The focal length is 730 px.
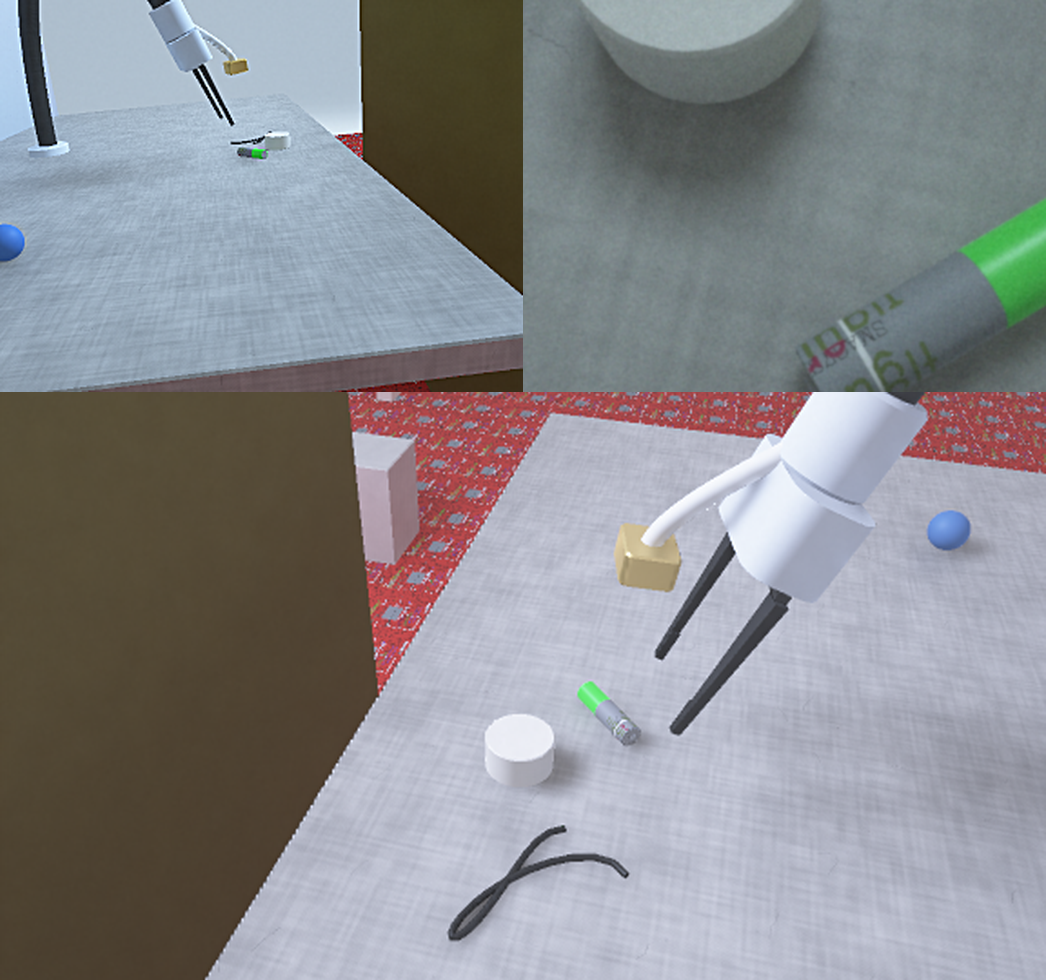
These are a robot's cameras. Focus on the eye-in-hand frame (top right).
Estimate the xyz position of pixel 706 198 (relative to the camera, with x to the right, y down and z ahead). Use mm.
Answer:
(-17, 1, 162)

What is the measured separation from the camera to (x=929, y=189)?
161 millimetres

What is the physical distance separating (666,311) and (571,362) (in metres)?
0.023

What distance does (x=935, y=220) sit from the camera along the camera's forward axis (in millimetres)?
160

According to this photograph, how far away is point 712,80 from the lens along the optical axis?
0.151 m

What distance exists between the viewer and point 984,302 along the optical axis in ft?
0.455

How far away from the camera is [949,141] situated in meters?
0.163

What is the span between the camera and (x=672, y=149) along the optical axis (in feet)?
0.537

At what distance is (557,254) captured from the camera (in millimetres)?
160

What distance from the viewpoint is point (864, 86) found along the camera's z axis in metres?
0.166

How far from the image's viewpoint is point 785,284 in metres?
0.158

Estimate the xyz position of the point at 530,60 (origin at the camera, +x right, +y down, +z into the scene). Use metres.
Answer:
(-0.058, -0.031, 0.168)

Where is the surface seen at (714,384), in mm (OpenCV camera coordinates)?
(-15, 40, 154)
